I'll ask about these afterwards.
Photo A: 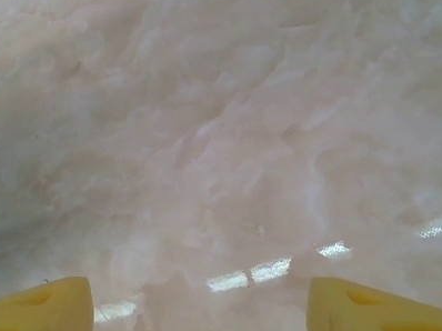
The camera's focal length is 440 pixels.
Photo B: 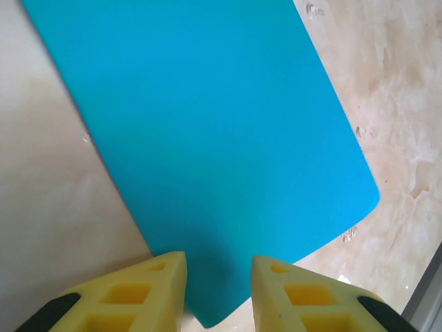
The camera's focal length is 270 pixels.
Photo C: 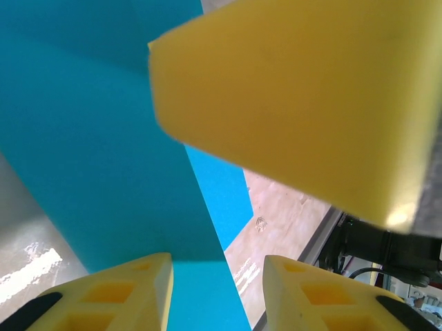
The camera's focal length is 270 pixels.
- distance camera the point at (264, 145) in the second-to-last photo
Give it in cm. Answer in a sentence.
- It's about 11 cm away.
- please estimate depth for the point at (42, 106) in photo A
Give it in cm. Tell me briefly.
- Close to 32 cm.
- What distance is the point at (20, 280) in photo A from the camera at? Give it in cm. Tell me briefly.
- 30 cm.
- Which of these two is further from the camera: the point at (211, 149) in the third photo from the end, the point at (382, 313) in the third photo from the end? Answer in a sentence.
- The point at (211, 149) in the third photo from the end sits farther back.
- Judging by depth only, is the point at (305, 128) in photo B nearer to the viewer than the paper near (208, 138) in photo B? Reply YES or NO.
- NO
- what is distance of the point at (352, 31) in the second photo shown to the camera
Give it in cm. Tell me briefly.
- About 15 cm from the camera.
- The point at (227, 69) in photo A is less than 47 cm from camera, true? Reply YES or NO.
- YES
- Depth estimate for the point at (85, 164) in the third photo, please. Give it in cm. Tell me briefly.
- Close to 9 cm.
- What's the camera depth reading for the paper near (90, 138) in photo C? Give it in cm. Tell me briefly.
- Estimated at 8 cm.
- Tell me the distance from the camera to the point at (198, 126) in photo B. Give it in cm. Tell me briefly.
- Somewhere near 10 cm.
